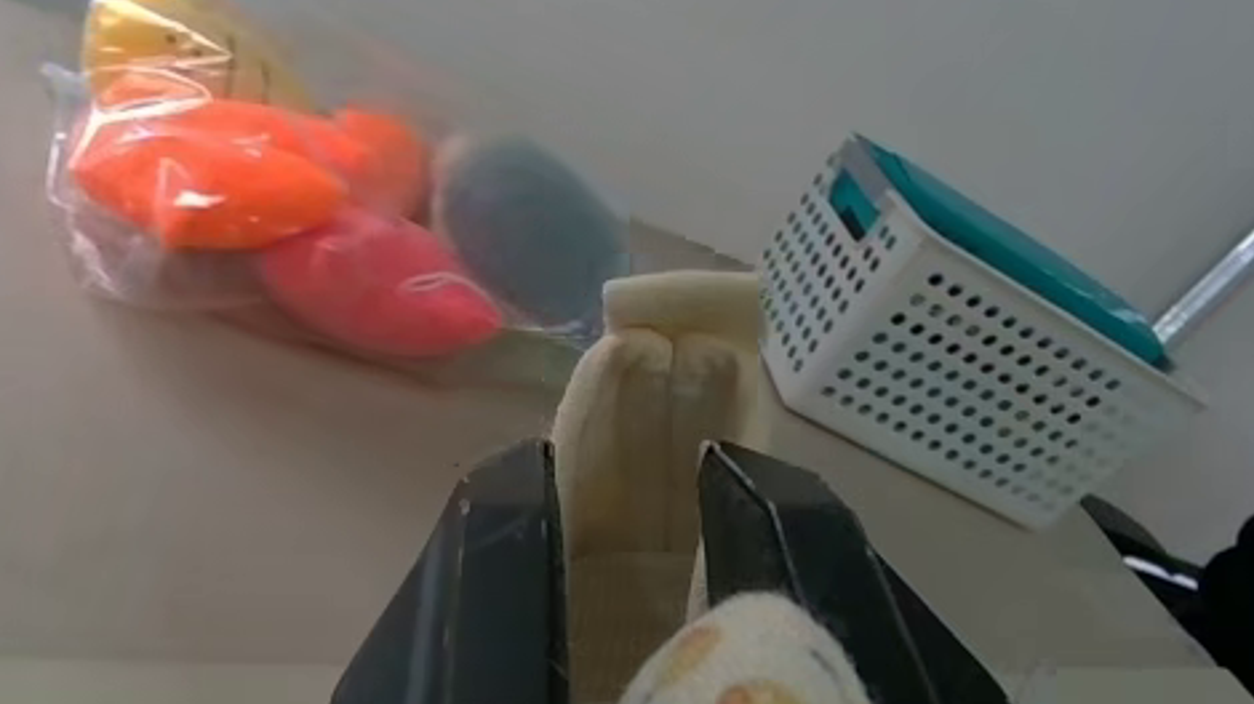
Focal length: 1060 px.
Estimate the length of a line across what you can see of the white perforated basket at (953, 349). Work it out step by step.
Real span ~ 24.0 cm
Endpoints: (775, 238), (1125, 457)
Span in pixels = sqrt((1125 - 775)**2 + (457 - 238)**2) = 413 px
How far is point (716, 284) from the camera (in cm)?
11.0
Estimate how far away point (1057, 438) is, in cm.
58.0
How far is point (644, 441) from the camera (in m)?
0.112
